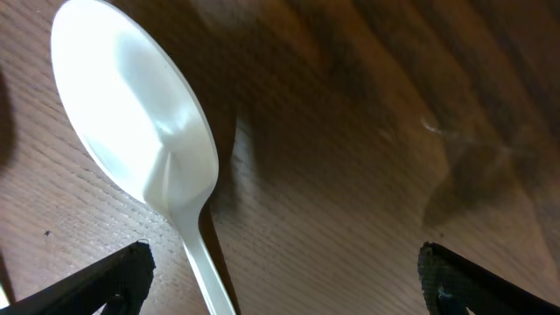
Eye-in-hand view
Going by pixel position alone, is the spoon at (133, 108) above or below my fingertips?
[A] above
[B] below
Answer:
[A]
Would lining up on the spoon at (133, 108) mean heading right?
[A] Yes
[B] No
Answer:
[B]
